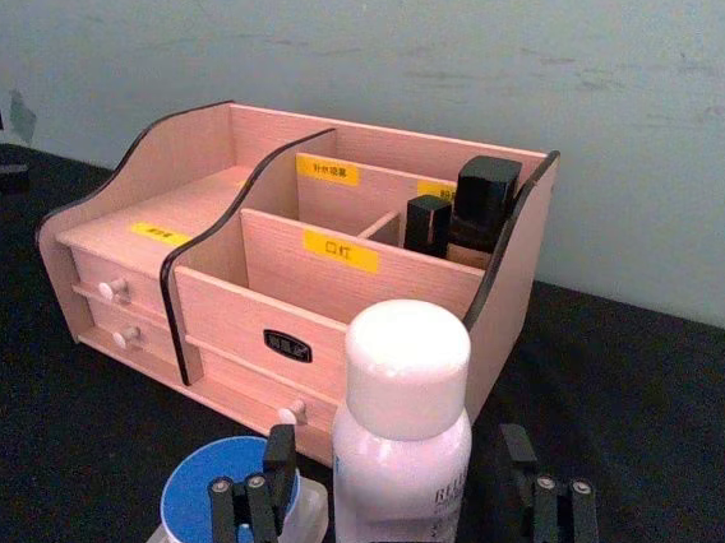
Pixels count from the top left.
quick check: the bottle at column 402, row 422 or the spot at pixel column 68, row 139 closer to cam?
The bottle at column 402, row 422
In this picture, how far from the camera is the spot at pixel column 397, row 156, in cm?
36.9 cm
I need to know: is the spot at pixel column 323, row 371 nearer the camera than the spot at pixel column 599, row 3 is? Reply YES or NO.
YES
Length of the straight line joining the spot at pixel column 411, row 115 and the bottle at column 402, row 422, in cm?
36.9 cm
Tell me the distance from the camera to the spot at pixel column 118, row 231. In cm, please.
33.5 cm
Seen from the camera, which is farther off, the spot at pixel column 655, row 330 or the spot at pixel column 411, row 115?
The spot at pixel column 411, row 115
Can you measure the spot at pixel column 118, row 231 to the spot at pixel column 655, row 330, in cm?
39.6 cm
